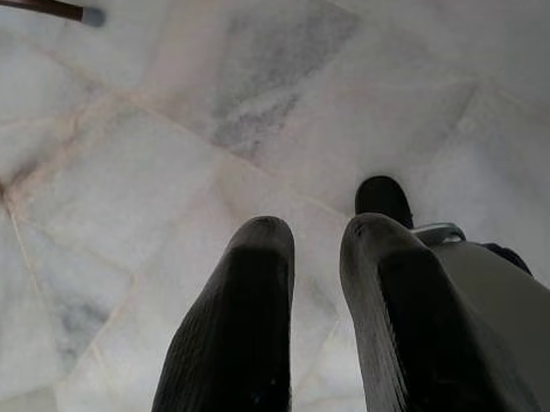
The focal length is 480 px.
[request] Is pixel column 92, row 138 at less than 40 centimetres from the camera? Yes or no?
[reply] No.
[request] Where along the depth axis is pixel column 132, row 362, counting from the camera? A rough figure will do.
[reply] 74 centimetres.
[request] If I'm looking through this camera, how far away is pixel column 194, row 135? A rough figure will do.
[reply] 71 centimetres.
